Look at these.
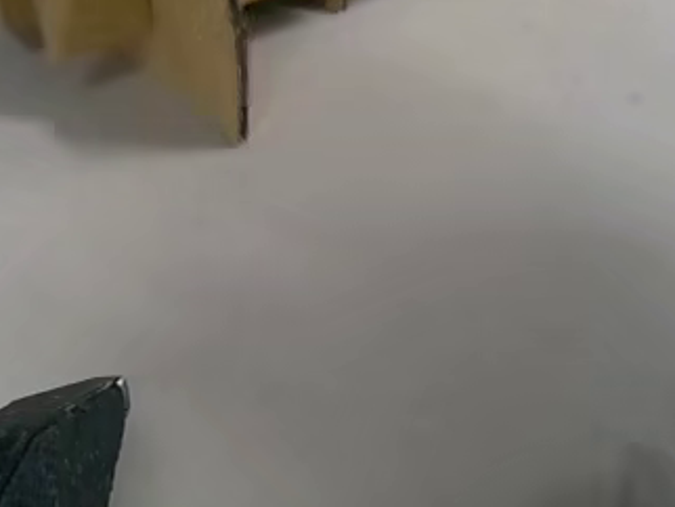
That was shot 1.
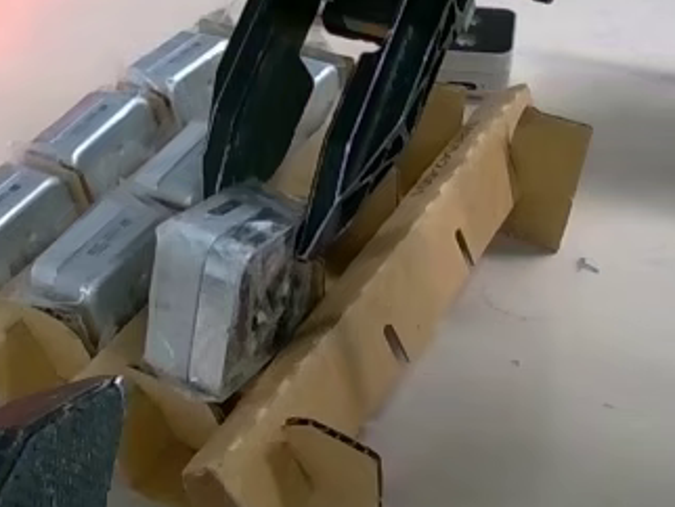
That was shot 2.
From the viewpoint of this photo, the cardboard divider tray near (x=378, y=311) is 0.22 m away.
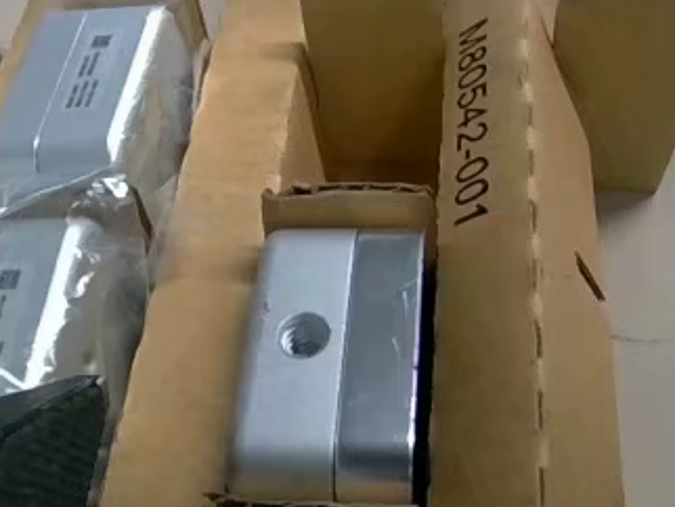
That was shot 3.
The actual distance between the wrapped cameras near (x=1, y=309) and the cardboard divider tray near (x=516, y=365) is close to 0.07 m.
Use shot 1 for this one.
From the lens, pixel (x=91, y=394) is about 0.09 m away.
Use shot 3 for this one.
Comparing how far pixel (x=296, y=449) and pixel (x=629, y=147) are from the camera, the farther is pixel (x=629, y=147).
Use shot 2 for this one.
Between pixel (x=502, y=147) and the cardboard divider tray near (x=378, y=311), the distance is 0.08 m.
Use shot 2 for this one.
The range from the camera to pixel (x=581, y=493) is 0.22 m.
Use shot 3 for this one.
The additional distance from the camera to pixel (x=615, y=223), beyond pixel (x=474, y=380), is 0.06 m.
